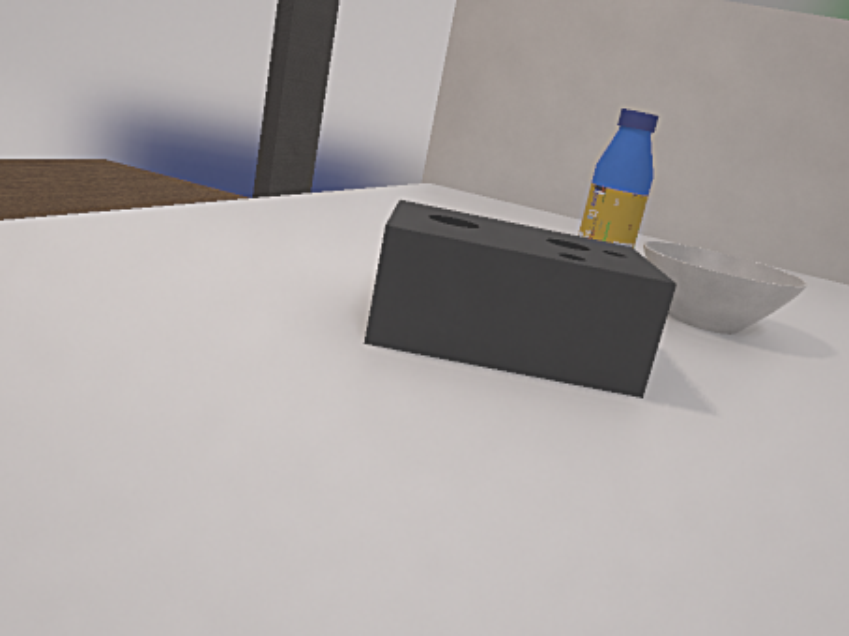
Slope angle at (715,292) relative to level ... 55 deg
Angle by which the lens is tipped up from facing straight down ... 74 deg
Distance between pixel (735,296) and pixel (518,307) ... 24.4 cm
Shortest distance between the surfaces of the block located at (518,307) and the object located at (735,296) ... 9.3 cm
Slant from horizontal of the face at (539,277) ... 90 deg
